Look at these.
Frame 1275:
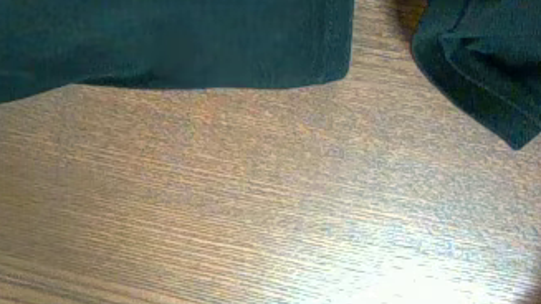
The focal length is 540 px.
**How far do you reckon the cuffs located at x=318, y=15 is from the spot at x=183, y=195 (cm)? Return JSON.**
{"value_cm": 11.6}

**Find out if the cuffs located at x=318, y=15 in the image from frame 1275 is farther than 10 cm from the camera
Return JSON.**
{"value": true}

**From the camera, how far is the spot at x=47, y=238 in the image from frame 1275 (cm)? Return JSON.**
{"value_cm": 28.9}

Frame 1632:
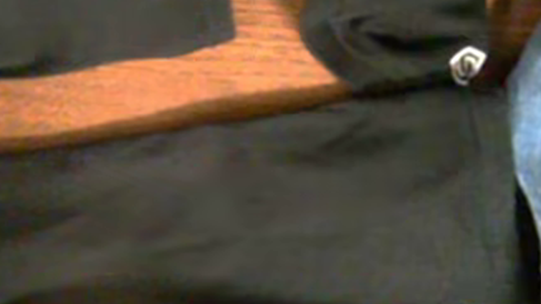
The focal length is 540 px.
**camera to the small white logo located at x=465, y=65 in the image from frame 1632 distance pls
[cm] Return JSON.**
{"value_cm": 25.2}

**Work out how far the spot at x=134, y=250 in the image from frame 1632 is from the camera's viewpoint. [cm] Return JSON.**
{"value_cm": 26.6}

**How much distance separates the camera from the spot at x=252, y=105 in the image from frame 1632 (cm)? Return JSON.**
{"value_cm": 26.0}

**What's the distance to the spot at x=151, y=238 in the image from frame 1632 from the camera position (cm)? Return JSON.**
{"value_cm": 26.6}

